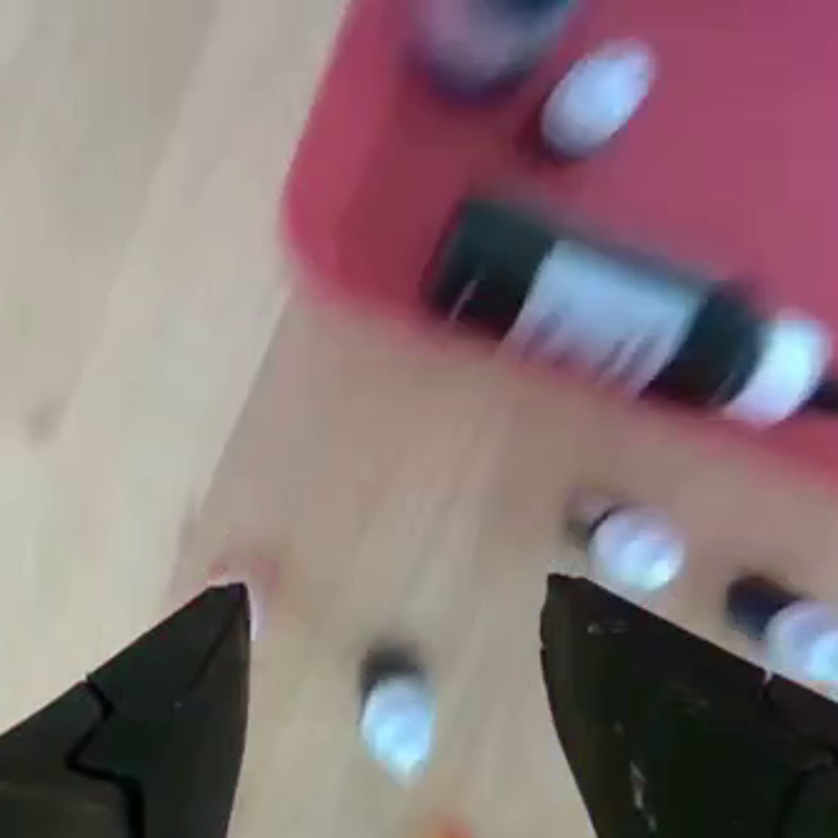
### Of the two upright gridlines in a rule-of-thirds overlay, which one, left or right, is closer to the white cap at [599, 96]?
Right

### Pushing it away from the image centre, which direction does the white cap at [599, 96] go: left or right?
Right

